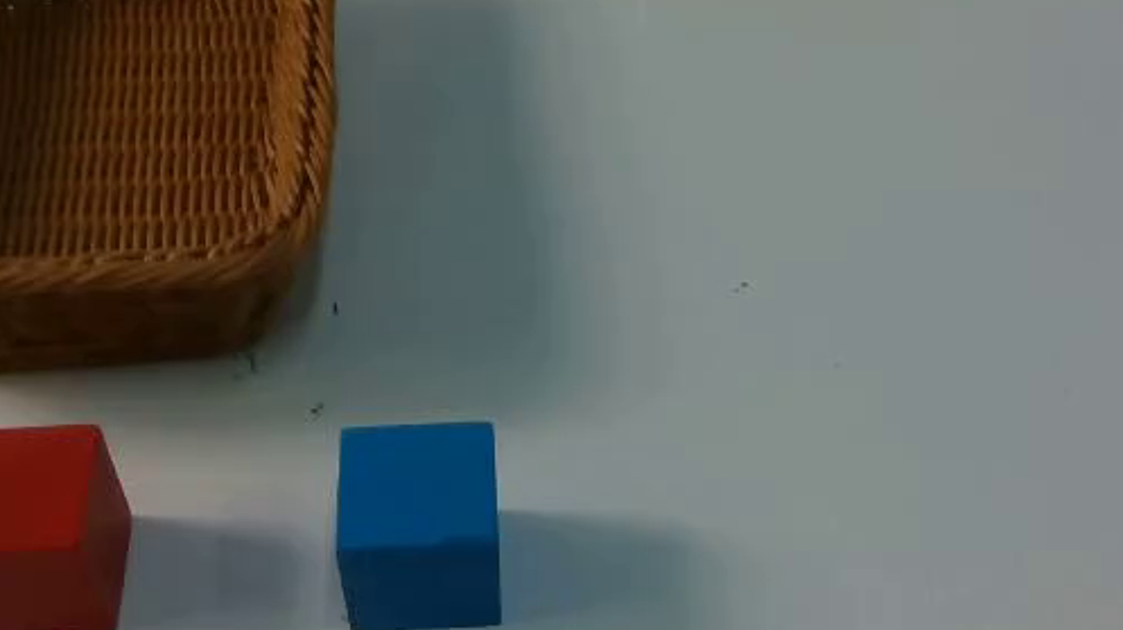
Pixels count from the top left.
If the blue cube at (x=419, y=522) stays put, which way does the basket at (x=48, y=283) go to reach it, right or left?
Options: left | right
right
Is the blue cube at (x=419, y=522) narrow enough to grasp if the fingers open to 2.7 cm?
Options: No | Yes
No
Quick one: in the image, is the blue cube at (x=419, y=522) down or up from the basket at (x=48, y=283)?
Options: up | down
down
